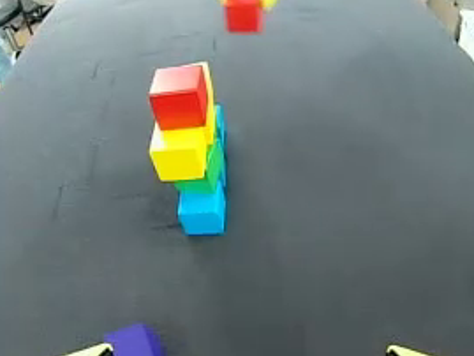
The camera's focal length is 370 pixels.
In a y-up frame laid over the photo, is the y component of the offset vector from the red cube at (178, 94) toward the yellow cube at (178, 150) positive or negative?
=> negative
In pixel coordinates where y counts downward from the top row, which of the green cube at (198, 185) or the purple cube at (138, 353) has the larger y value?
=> the purple cube
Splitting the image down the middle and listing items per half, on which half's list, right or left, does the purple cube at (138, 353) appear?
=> left
